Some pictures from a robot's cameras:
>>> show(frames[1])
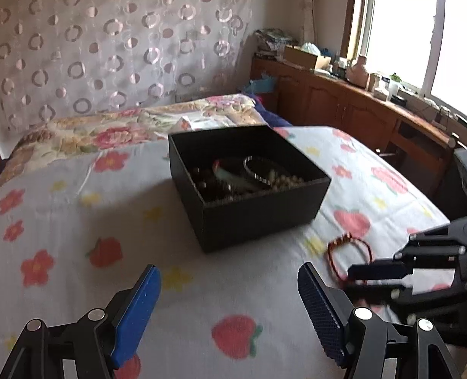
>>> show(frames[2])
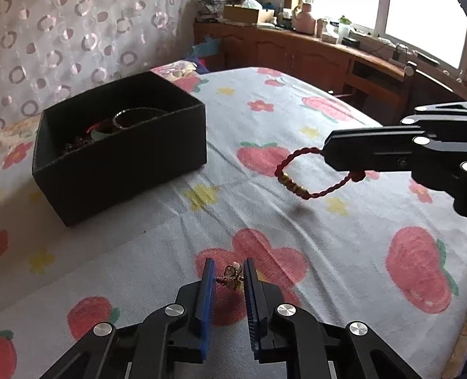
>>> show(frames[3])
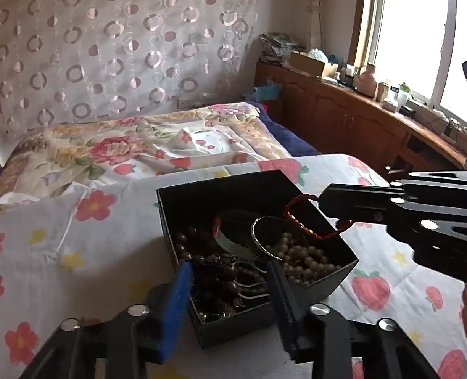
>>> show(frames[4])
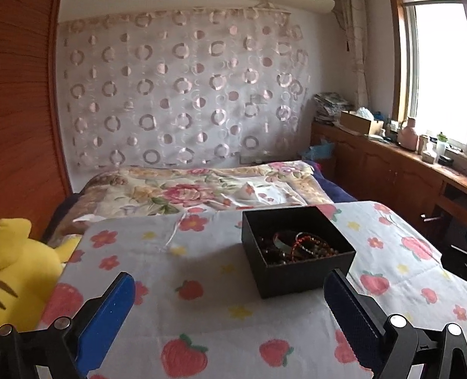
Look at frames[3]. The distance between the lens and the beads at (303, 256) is 0.188 meters.
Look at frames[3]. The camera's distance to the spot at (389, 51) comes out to 1.330 meters.
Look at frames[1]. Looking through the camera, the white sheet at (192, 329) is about 0.142 meters away.
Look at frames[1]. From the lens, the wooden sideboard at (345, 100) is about 1.320 meters away.
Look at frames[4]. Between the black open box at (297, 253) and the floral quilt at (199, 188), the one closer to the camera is the black open box.
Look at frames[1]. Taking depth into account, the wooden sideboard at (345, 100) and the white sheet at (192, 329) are 1.554 meters apart.
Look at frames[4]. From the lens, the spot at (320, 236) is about 0.349 meters away.
